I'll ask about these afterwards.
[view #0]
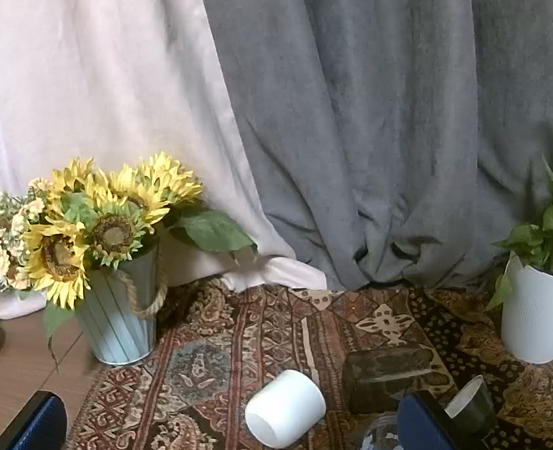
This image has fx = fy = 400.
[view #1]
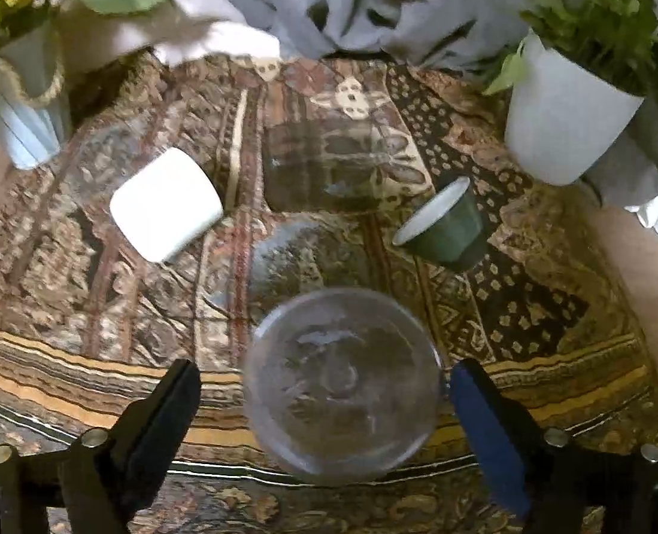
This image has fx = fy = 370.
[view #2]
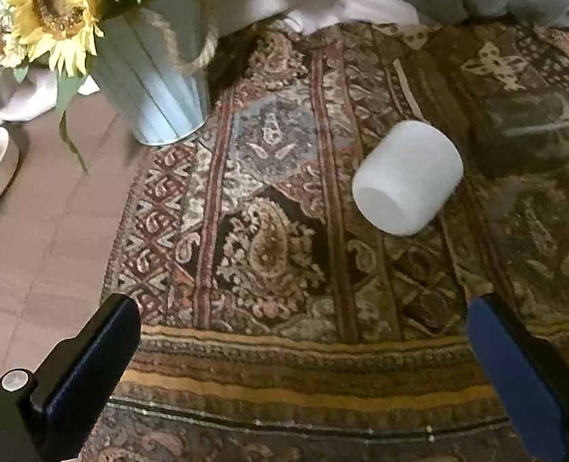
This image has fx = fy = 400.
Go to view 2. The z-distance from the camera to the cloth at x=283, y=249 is 30.8cm.
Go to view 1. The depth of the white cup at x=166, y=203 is 23.4cm.
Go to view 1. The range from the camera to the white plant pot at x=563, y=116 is 28.2cm.
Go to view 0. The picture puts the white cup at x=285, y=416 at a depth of 36.7cm.
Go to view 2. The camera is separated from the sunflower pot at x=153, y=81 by 33.7cm.
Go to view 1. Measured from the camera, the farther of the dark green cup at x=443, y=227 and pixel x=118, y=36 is pixel x=118, y=36.
